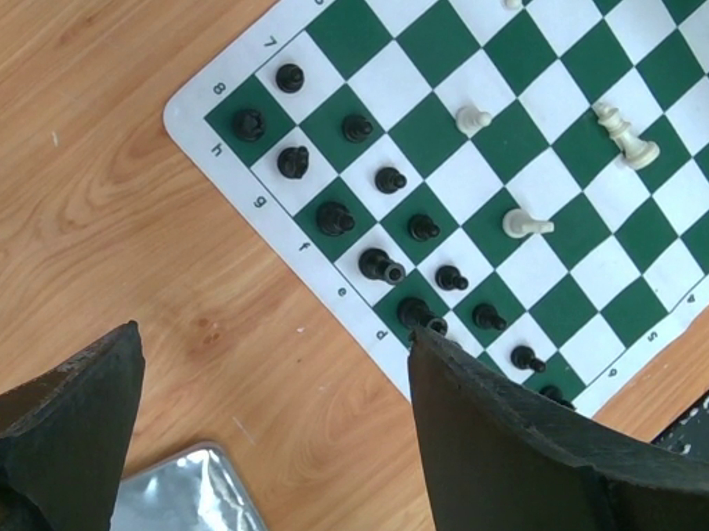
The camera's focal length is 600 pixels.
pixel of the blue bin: not found
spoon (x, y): can't see any spoon
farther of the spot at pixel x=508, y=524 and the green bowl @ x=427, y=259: not in this picture
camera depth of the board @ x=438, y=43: 0.353 metres
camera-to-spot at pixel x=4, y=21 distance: 0.285 metres
